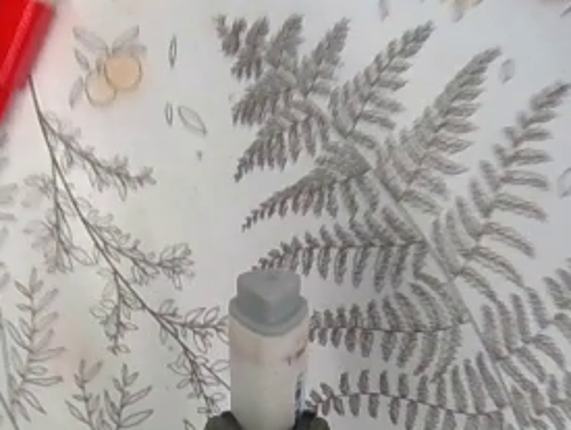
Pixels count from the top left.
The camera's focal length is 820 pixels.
the spot at column 13, row 308 range from camera:
22.1 centimeters
the spot at column 237, row 88 range from camera:
21.6 centimeters
the spot at column 52, row 260 range from camera:
22.0 centimeters
the spot at column 181, row 215 range from camera:
21.7 centimeters
the spot at column 324, row 337 range from camera:
21.5 centimeters
